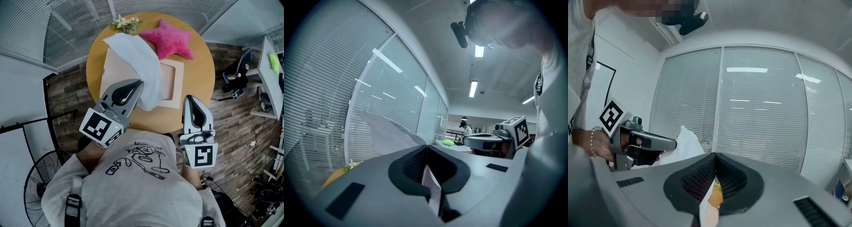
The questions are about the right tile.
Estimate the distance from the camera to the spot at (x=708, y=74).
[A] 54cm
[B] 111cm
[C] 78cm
[B]
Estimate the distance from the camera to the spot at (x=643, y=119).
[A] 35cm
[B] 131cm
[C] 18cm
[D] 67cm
[B]
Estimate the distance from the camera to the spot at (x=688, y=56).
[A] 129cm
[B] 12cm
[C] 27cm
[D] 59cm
[A]
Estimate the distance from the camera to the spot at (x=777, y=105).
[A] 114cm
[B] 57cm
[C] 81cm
[C]
